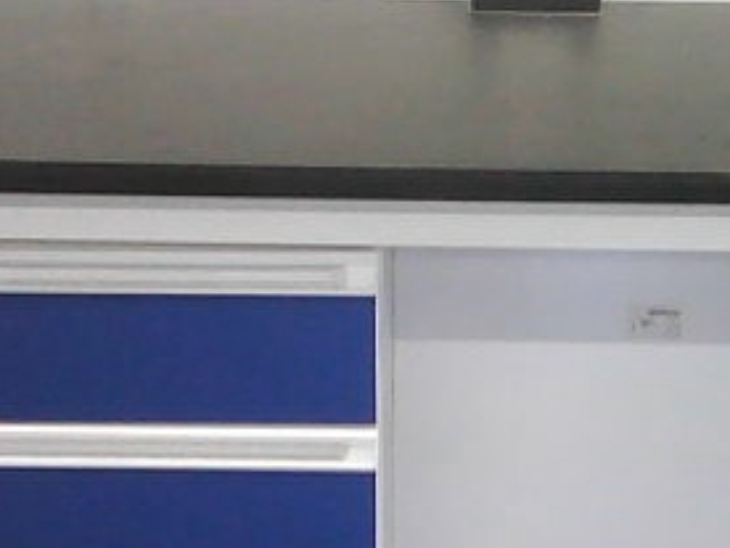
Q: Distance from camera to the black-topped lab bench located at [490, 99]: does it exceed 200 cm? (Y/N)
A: N
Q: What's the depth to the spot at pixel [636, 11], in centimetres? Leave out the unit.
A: 148.3
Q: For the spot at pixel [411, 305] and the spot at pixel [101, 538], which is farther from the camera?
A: spot at pixel [411, 305]
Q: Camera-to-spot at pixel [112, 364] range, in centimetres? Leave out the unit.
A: 98.6
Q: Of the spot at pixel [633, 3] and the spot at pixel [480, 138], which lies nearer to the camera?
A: spot at pixel [480, 138]
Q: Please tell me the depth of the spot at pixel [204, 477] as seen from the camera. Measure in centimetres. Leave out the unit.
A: 101.1
